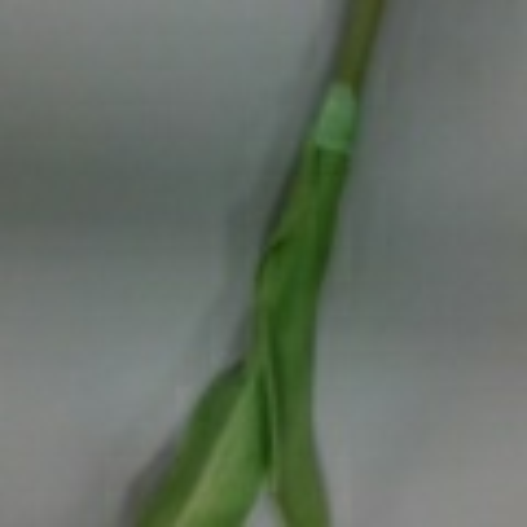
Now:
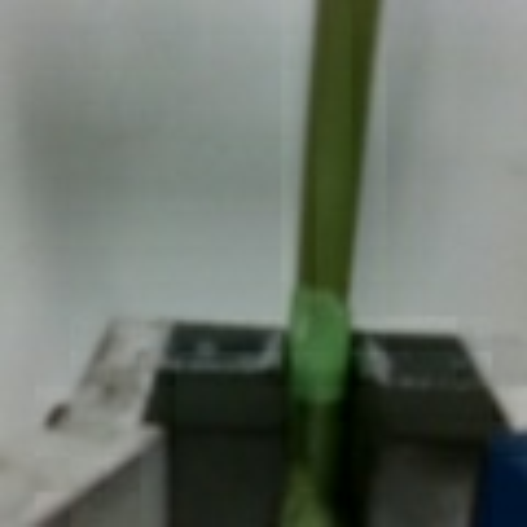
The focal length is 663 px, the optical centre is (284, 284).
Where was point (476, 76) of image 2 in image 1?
out of view
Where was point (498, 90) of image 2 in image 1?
out of view
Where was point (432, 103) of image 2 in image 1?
out of view
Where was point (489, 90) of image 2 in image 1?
out of view
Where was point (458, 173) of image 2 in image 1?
out of view
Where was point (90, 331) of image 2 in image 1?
out of view
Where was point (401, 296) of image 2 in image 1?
out of view
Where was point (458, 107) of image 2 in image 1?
out of view
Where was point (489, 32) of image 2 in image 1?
out of view
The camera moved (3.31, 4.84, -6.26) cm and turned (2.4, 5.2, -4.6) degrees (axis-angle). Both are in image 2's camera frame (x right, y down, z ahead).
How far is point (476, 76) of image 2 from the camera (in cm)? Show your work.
Same point in image 1: out of view, so can't triangulate
Depth by eye ≈ 18.0 cm
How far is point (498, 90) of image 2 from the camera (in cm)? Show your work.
Same point in image 1: out of view, so can't triangulate
Depth by eye ≈ 18.1 cm
